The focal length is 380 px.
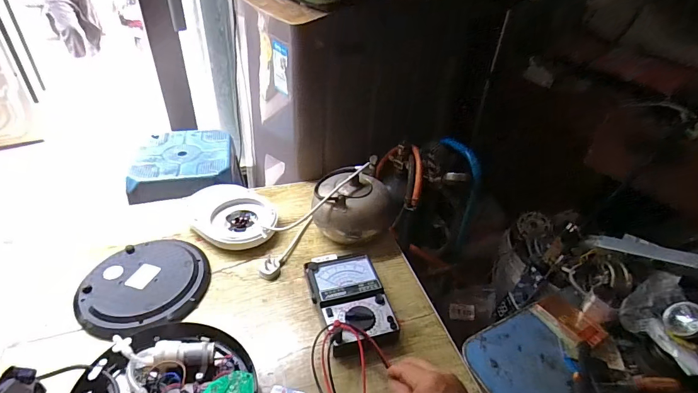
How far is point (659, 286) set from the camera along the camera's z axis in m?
0.615

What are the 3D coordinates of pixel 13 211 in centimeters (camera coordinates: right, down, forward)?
(-136.7, 6.0, 156.0)

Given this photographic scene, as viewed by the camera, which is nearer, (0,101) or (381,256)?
(381,256)

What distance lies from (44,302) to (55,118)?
4.118 ft

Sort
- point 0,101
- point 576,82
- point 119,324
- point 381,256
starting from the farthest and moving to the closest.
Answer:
point 0,101
point 576,82
point 381,256
point 119,324

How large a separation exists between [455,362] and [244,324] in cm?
33.9

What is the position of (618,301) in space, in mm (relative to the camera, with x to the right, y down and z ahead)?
(434, 169, 616)

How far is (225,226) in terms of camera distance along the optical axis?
78.2 cm

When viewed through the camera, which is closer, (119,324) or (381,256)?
(119,324)

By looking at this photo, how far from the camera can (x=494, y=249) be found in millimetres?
1024

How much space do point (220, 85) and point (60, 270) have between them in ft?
2.778

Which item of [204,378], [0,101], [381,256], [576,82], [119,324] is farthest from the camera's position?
[0,101]

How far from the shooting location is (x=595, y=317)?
25.44 inches

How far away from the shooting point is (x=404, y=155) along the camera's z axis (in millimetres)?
899

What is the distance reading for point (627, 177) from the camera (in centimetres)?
81.2

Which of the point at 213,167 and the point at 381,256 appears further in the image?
the point at 213,167

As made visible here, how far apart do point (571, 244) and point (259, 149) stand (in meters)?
0.918

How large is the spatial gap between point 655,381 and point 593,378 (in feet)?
0.287

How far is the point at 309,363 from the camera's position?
57.5 cm

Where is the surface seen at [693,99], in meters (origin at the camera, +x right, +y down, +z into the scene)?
(0.613, -0.173, 0.680)

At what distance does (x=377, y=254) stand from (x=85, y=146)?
2.127 m

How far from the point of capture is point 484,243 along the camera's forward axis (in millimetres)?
1072

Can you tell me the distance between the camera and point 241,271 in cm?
72.3
